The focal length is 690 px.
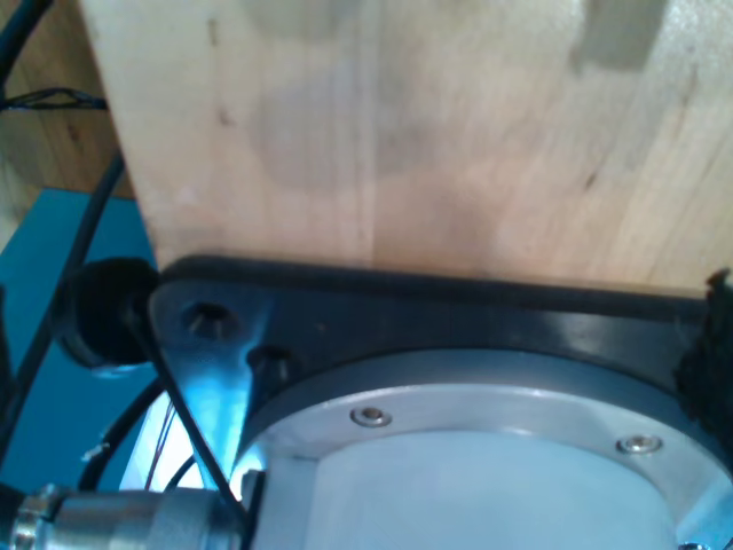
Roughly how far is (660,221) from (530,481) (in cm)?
5.3

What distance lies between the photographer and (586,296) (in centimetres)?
13.2

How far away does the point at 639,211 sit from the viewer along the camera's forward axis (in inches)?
4.63

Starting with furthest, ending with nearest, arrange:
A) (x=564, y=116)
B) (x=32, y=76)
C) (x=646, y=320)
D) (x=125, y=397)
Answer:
(x=32, y=76)
(x=125, y=397)
(x=646, y=320)
(x=564, y=116)

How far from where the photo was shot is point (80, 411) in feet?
3.373

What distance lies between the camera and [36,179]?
1.328 meters

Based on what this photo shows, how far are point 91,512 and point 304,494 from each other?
4.7 cm

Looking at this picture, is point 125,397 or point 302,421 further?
point 125,397

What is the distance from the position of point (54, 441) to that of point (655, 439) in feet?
3.348

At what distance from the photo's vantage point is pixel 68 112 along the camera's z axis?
3.923 feet

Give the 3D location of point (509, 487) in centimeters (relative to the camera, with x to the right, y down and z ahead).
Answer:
(2.7, 3.9, 13.0)

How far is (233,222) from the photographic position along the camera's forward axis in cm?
13.0

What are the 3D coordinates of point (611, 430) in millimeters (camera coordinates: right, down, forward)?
(49, 30, 139)

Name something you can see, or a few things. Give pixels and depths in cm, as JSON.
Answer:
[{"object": "pale wooden board", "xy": [401, 127], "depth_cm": 11.0}]

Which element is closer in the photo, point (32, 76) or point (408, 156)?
point (408, 156)

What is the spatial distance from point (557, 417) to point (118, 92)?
0.323 feet

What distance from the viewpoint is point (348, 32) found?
3.92 inches

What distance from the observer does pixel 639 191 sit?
115mm
